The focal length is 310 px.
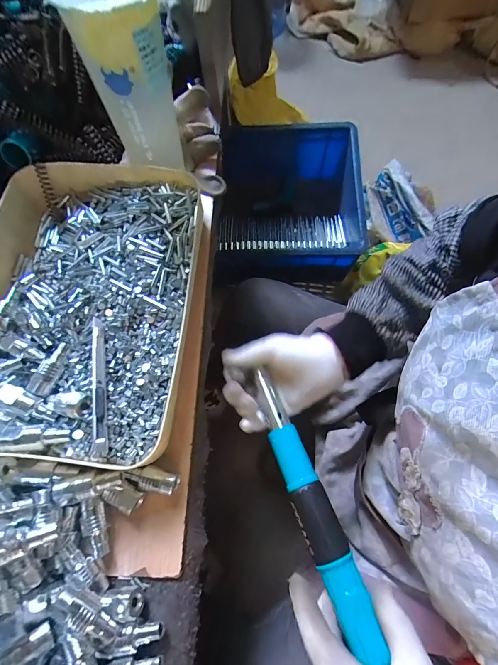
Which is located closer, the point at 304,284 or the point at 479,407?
the point at 479,407

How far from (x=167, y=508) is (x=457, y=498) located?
238 mm

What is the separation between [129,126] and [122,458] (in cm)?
32.7

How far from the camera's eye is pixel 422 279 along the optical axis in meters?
0.329

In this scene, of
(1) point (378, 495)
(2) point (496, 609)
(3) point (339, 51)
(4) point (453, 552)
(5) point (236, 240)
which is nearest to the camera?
(2) point (496, 609)

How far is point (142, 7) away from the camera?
26.0 centimetres

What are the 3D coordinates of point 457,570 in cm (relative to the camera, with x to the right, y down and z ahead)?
(14.4, 16.4, 19.0)

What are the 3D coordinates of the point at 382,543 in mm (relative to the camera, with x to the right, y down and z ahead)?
(170, 269, 359)

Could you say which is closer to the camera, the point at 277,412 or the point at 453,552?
the point at 453,552

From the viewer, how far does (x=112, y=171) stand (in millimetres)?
386

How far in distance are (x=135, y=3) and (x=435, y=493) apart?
1.416 feet

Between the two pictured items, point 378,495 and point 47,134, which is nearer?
point 378,495

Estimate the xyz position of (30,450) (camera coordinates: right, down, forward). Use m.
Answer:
(-0.183, 0.102, 0.263)

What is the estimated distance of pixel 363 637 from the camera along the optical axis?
0.207 m

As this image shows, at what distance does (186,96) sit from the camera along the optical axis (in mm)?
391

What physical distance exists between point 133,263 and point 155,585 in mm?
311

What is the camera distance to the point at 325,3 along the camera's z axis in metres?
1.432

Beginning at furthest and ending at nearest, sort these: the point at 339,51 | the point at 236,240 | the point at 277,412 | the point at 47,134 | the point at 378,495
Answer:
the point at 339,51 → the point at 236,240 → the point at 47,134 → the point at 378,495 → the point at 277,412

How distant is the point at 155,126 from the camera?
343mm

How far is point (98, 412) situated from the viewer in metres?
0.267

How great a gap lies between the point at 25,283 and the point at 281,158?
0.613 m

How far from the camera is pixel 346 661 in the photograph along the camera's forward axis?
0.196 meters

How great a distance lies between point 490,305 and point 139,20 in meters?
0.345
